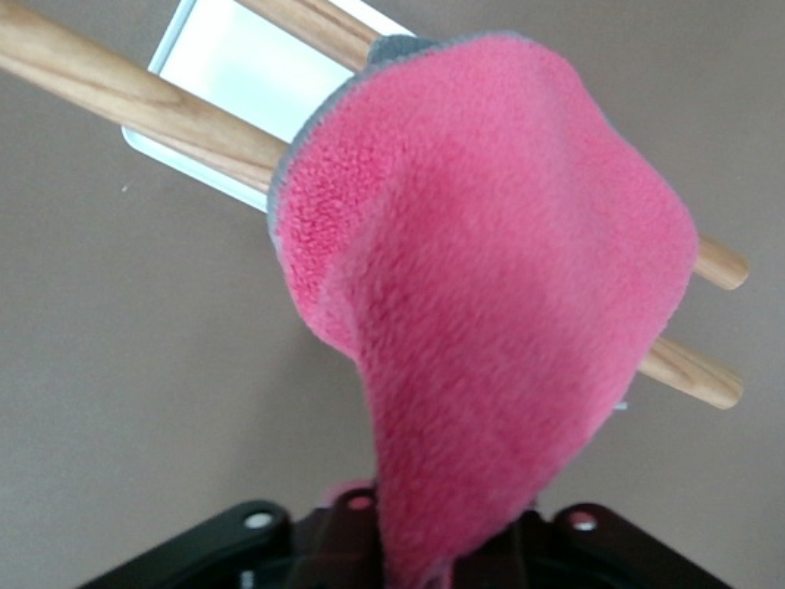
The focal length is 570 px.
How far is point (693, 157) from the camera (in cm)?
31.7
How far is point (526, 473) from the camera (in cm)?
9.9
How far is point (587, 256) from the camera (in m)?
0.116
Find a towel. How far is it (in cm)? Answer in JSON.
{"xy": [484, 282], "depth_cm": 10.6}
